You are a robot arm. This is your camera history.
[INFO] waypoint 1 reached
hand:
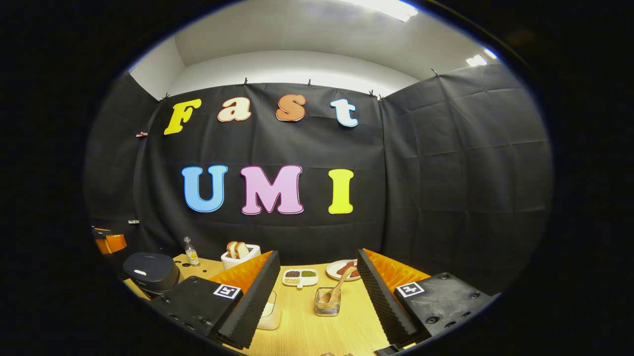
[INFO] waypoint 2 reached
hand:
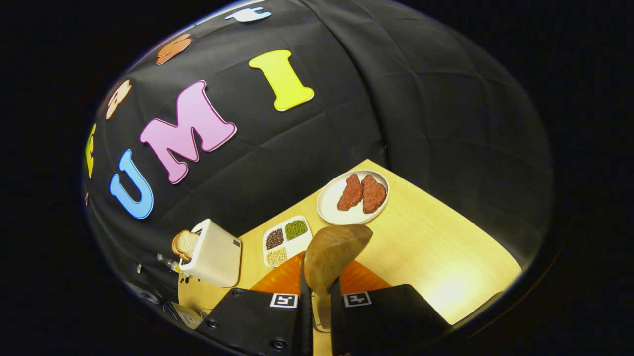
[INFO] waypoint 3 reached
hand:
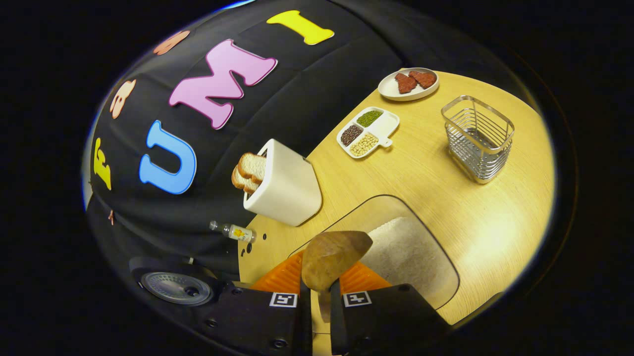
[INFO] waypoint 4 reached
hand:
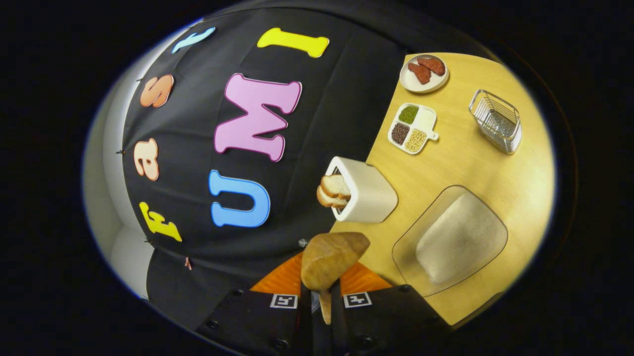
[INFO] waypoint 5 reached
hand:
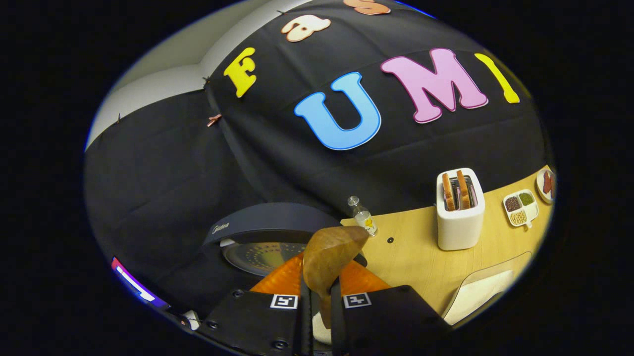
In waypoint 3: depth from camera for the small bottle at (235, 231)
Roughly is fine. ~518 mm
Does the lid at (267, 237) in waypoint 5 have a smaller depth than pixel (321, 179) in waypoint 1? yes
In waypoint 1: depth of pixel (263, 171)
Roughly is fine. ~893 mm
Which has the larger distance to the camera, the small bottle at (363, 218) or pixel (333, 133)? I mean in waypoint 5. pixel (333, 133)
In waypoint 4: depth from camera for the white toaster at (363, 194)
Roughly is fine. ~369 mm
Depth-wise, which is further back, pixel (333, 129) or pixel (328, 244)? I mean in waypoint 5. pixel (333, 129)
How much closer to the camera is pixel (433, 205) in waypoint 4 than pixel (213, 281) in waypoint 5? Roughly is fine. 242 mm
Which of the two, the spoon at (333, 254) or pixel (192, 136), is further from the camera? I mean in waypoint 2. pixel (192, 136)
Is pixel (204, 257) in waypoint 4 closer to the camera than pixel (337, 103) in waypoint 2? no
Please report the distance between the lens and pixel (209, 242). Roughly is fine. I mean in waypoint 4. ~718 mm
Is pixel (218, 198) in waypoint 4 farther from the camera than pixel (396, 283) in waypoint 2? yes
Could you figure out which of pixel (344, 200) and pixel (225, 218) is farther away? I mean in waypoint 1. pixel (344, 200)
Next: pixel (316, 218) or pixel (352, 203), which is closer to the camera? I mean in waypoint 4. pixel (352, 203)
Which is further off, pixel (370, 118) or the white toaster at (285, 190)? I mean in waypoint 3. pixel (370, 118)
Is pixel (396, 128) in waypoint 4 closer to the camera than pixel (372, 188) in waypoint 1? yes
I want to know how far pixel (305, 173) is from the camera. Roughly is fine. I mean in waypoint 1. ~966 mm
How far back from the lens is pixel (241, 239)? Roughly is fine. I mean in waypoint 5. ~140 mm
